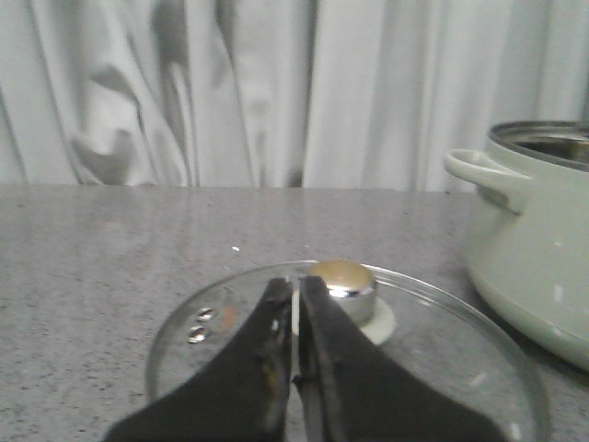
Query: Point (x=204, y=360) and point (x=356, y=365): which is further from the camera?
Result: Point (x=204, y=360).
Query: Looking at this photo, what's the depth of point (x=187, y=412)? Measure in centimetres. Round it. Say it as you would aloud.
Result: Six centimetres.
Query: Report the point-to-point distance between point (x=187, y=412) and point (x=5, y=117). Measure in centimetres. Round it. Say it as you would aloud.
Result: Sixty-seven centimetres.
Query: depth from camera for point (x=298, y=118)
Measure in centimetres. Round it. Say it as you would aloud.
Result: Sixty-four centimetres.
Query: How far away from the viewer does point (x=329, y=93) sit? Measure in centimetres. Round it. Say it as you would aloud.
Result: Sixty-two centimetres.
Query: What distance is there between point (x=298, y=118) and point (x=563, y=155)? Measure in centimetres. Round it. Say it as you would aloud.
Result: Thirty-three centimetres.
